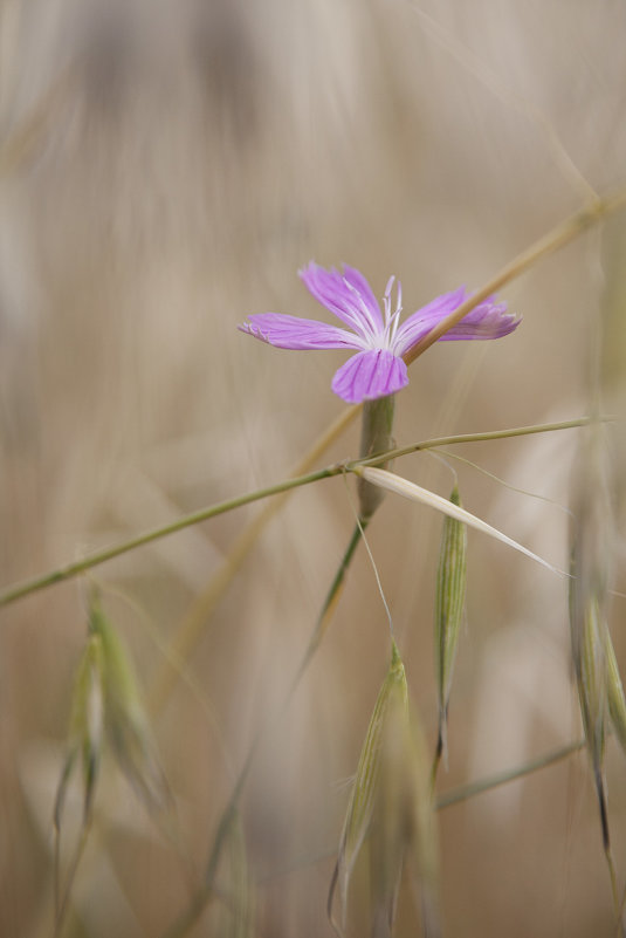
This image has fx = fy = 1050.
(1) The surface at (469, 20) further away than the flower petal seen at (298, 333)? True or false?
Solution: true
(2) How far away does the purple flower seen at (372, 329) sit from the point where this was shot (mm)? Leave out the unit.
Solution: 99
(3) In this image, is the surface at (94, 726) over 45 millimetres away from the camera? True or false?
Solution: true
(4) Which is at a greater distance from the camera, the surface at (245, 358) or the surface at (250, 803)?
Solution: surface at (250, 803)
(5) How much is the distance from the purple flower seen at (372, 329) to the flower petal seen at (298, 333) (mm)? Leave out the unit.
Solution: 10
